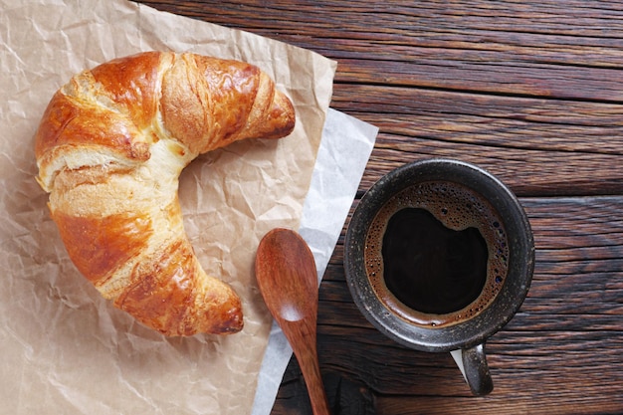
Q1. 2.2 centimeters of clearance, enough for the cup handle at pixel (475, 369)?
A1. yes

